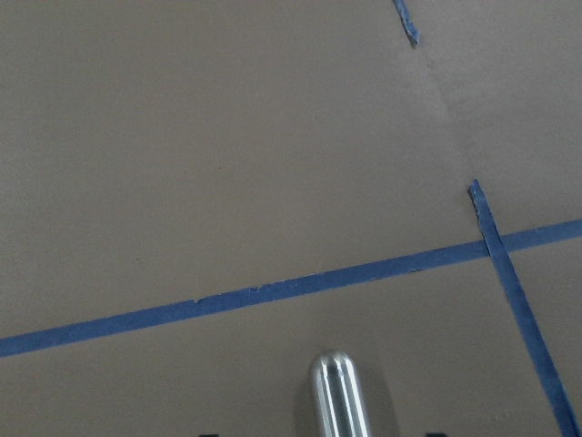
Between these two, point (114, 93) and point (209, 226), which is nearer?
point (209, 226)

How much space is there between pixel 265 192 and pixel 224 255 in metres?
0.045

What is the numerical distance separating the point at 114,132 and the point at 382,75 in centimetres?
17.7

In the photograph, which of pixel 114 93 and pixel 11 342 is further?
pixel 114 93

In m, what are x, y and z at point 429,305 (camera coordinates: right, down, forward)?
(0.073, 0.045, 0.224)

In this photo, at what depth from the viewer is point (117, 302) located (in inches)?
8.96

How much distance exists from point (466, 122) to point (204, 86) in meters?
0.170

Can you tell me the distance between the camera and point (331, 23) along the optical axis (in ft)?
0.975

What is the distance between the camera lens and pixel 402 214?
0.797 feet

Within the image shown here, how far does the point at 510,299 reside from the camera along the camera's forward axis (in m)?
0.224

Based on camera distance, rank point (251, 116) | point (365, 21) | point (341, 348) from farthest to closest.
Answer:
point (365, 21)
point (251, 116)
point (341, 348)

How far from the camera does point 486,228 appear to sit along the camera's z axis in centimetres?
23.9

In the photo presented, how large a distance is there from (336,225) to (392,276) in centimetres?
4.2

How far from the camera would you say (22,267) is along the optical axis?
0.774 ft

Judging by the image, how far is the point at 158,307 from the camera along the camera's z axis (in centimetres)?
22.6

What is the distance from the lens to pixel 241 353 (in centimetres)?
21.6

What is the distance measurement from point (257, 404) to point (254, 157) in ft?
0.454

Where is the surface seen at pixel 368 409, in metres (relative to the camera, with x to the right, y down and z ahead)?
(0.038, 0.091, 0.206)

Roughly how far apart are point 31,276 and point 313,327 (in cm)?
15.8

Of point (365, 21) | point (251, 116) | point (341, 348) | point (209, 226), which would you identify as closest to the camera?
point (341, 348)

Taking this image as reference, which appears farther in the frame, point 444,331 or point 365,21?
point 365,21

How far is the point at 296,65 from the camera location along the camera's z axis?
28.4 cm

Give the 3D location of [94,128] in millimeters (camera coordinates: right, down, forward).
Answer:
(-125, -59, 269)
